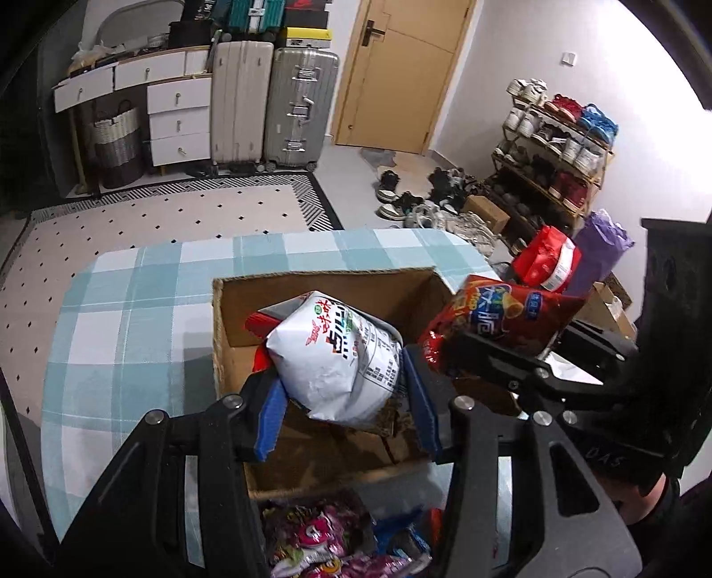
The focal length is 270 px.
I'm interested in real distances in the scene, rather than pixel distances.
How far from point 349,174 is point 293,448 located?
2.017m

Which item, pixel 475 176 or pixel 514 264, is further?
pixel 475 176

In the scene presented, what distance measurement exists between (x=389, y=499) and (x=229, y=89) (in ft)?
6.032

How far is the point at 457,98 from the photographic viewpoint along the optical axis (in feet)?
6.839

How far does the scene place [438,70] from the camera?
1.874 metres

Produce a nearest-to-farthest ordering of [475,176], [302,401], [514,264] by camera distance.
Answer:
[302,401]
[514,264]
[475,176]

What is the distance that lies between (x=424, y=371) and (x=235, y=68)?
1750 millimetres

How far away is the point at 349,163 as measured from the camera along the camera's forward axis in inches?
83.22

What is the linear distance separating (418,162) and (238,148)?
1668 millimetres

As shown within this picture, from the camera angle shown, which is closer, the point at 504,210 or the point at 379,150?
the point at 504,210

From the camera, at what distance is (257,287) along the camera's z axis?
0.254 meters

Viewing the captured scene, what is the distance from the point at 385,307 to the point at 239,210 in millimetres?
1383

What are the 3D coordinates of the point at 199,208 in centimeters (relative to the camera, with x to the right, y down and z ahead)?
(-87.4, -41.8, 138.8)

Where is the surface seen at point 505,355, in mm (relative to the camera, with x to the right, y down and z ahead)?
(87, 42, 131)

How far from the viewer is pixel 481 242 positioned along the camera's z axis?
5.075 ft

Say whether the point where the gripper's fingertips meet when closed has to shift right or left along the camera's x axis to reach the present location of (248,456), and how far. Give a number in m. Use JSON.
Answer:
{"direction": "left", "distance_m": 0.028}

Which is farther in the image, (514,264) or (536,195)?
(536,195)

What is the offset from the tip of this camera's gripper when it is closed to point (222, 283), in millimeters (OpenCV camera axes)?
(-117, -32, 105)

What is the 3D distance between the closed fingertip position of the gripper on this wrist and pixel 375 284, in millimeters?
174

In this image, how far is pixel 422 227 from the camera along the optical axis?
1.469 metres

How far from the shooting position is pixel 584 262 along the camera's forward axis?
1.176 meters

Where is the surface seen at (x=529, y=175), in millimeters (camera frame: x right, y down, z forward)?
(1250, -731, 1504)

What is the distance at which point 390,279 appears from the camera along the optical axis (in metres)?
0.302

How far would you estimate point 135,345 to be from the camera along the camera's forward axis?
0.275 m

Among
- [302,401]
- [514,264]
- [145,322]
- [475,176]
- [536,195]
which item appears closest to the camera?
[302,401]

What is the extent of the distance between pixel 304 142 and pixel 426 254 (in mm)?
1509

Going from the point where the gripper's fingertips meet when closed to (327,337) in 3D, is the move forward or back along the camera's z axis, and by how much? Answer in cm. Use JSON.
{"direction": "back", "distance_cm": 2.9}
